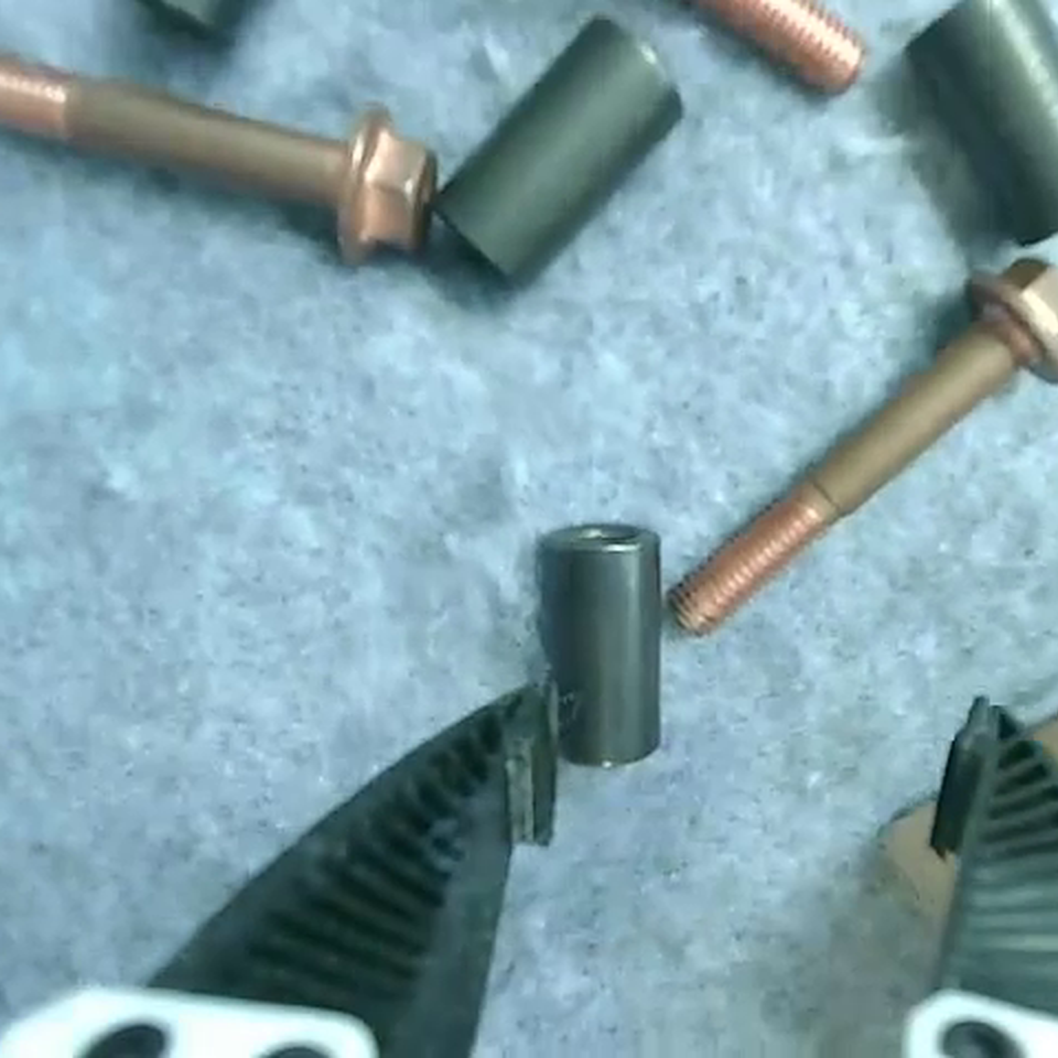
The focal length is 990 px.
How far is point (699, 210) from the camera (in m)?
0.15
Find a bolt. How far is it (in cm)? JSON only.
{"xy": [889, 430], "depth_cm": 15.2}
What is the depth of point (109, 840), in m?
0.16
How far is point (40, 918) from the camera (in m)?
0.16
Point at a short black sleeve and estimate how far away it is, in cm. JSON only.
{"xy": [602, 640], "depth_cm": 14.7}
